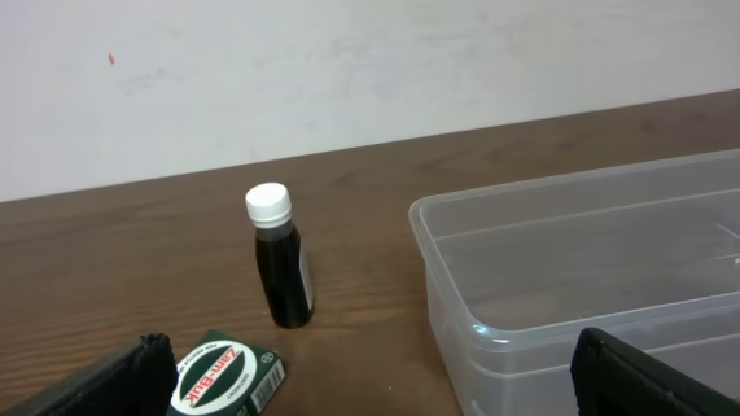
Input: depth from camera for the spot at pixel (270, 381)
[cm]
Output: Looks like 28.5 cm.
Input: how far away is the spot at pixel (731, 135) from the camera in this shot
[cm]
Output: 57.3 cm, roughly.
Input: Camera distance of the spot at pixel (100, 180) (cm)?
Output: Approximately 58.5 cm.
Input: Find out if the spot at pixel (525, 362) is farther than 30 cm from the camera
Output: no
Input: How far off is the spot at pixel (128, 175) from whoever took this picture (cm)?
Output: I'd estimate 59.0 cm.
